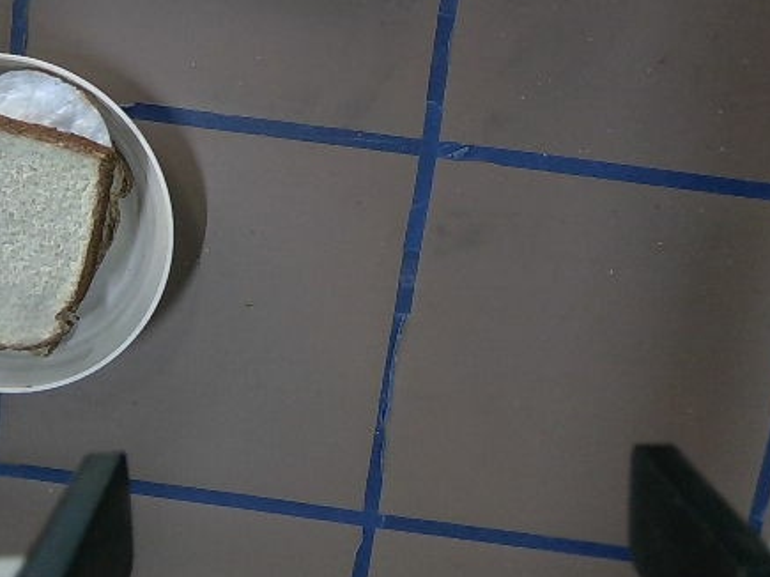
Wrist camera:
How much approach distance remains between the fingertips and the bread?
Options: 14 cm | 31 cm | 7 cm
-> 31 cm
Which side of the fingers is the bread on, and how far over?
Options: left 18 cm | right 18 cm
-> left 18 cm
